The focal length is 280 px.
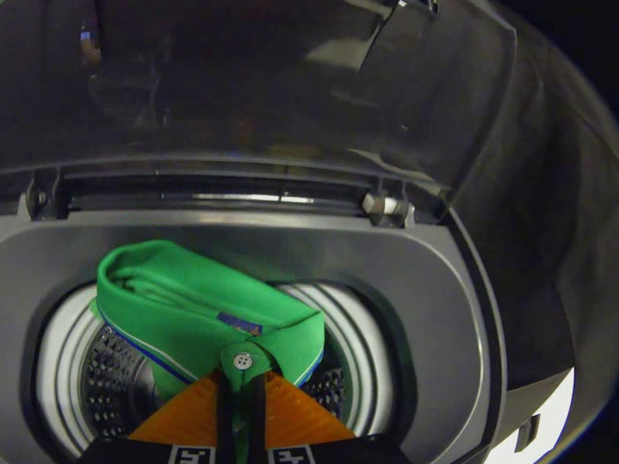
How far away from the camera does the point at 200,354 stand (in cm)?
13.4

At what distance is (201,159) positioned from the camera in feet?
0.522

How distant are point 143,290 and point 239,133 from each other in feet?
0.418

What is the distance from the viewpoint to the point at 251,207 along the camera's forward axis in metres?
0.178

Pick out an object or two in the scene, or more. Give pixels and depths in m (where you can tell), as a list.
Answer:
- green polo shirt (170, 317): 0.138 m
- pale button (244, 361)
- drum (101, 386)

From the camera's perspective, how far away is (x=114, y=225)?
14.0 centimetres

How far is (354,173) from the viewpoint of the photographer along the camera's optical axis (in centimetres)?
19.4

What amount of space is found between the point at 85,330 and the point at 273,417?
0.178 metres

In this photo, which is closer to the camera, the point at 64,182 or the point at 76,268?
the point at 64,182

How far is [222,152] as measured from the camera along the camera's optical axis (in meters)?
0.161

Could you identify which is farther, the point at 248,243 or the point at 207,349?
the point at 248,243

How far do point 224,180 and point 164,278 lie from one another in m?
0.081

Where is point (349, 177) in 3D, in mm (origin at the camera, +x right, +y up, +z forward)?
(29, 43, 194)

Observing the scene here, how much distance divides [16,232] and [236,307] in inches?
6.26

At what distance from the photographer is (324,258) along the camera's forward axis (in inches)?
8.22

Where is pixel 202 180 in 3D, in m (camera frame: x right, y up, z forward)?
(-0.066, 0.039, 0.167)

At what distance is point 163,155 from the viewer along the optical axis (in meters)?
0.150

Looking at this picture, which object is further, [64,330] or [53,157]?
[64,330]
